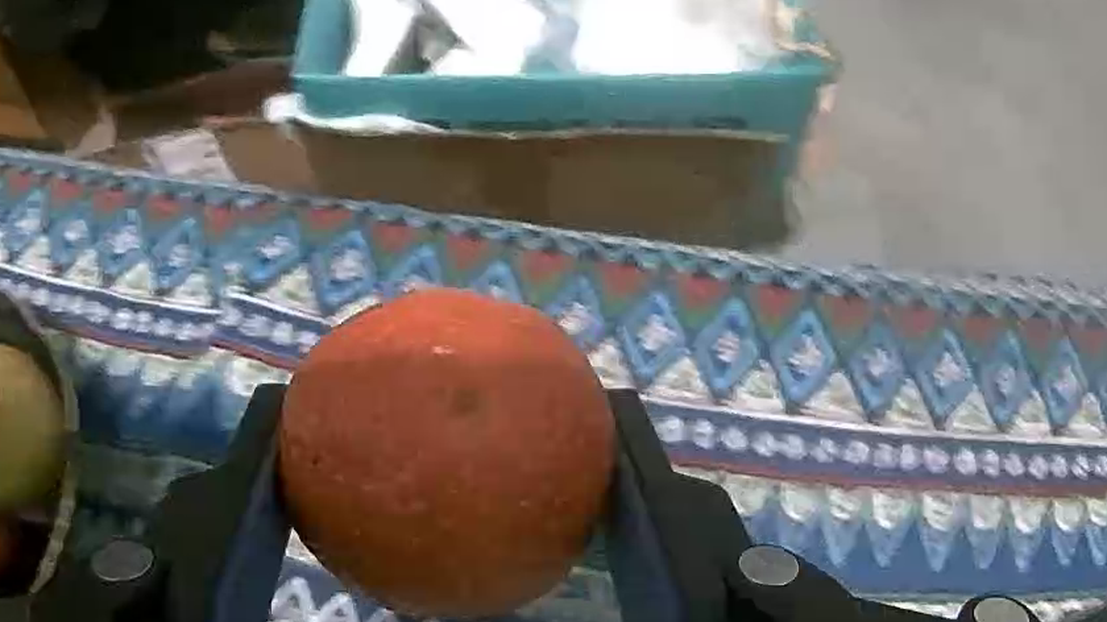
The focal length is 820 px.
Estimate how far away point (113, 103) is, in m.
0.883
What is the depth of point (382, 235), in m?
0.386
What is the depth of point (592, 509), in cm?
9.9
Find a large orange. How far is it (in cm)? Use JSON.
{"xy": [446, 434], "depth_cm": 9.3}
